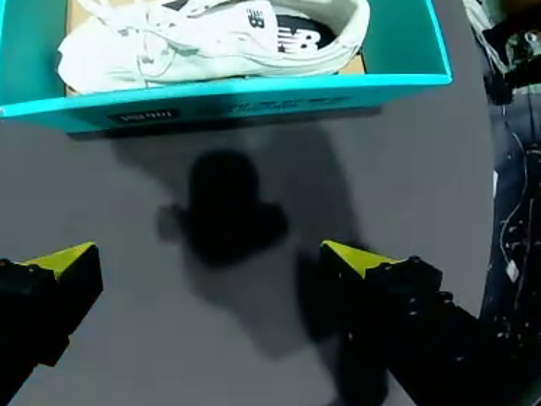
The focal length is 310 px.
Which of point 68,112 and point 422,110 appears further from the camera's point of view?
point 422,110

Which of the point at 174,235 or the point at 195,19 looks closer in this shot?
the point at 195,19

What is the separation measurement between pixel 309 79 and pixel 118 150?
0.214 meters

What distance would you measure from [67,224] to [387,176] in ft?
1.259

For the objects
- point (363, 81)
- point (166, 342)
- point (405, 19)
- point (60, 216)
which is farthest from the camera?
point (166, 342)

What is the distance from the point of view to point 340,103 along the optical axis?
290 mm

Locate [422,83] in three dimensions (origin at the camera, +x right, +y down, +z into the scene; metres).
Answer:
(0.127, -0.087, 0.213)

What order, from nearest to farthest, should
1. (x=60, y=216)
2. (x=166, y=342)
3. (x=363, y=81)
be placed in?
(x=363, y=81) → (x=60, y=216) → (x=166, y=342)

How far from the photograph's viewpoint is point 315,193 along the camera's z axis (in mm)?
349

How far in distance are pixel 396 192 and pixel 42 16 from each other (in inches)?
17.72

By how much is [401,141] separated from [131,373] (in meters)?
0.455

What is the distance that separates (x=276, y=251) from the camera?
34.7 centimetres

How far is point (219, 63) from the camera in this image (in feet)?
0.682

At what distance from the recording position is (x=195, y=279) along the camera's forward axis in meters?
0.330

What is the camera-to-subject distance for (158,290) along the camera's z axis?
0.322 metres

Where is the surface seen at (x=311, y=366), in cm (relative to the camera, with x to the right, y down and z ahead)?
(6.6, 23.0, 38.8)

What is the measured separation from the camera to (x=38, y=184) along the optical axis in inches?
10.72

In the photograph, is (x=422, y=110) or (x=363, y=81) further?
(x=422, y=110)

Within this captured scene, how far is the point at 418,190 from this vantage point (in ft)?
1.271

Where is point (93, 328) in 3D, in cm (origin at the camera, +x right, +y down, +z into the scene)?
(-20.2, 16.6, 31.1)

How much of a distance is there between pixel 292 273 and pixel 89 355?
278mm

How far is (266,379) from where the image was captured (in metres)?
0.375

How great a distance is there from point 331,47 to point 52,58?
267 millimetres
